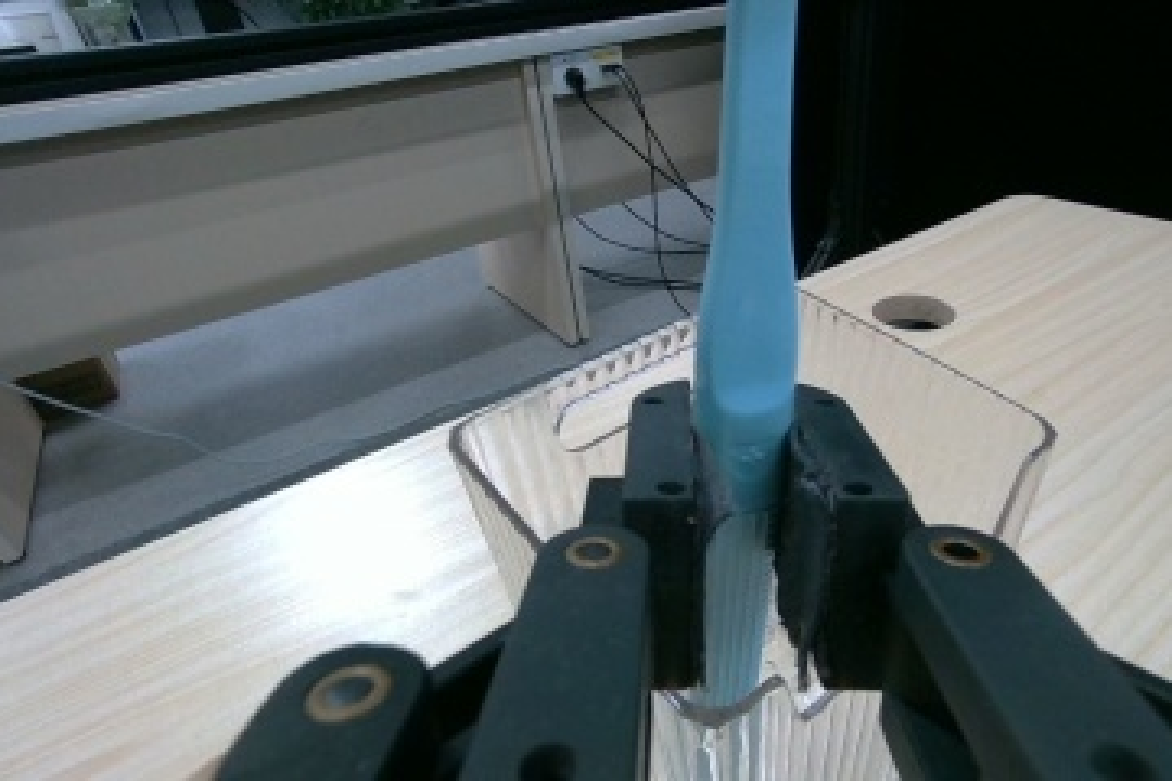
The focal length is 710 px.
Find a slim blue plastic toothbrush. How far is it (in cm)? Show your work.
Pixel: (747, 340)
Endpoints: (698, 353), (795, 353)
Size in pixels = 795 - 698 = 97 px
Actual size ≈ 1.2 cm
Depth = focal length · actual size / size in pixels = 710 · 1.2 / 97 = 8.8 cm
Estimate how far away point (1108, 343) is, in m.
0.39
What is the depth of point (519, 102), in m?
1.52
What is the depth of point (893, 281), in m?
0.48
